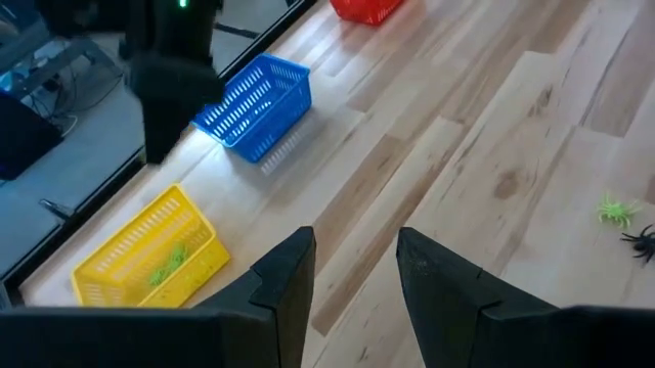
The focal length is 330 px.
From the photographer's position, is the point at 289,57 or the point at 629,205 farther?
the point at 289,57

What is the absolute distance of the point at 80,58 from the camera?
2.980 m

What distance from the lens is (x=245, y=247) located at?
385mm

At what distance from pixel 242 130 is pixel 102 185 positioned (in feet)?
0.756

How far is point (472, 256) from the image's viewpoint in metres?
0.304

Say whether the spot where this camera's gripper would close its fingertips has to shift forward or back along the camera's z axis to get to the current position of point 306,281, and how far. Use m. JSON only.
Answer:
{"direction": "back", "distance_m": 0.026}

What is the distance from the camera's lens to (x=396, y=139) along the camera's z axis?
40.6 cm

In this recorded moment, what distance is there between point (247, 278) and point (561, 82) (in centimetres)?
44.4

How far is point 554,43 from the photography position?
415 mm

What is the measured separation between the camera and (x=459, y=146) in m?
0.373

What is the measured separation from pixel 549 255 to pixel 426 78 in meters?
0.270

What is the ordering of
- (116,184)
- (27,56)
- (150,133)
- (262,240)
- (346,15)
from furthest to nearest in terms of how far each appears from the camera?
(27,56) > (346,15) > (116,184) > (262,240) > (150,133)

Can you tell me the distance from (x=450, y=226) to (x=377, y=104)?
0.202 m

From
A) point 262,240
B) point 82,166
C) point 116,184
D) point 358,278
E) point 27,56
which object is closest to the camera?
point 358,278

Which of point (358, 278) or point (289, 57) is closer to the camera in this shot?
point (358, 278)

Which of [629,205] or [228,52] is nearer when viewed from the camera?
[629,205]

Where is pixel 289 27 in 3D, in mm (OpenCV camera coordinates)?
(-78, -307, 635)

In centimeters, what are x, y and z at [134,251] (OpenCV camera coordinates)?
(-23.5, 7.9, 39.6)

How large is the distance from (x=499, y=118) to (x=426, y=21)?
9.10 inches

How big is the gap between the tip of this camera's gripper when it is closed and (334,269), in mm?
237

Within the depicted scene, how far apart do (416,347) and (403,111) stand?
276 mm

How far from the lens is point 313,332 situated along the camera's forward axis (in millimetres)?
309

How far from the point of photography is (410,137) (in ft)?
1.316

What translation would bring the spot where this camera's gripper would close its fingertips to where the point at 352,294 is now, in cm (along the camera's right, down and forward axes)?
(1.2, 8.5, 20.8)

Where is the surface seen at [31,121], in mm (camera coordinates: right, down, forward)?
(-2126, -467, 2336)

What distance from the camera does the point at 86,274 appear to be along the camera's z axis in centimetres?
37.4

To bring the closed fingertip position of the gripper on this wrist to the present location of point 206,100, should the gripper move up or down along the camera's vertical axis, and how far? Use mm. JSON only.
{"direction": "up", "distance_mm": 73}
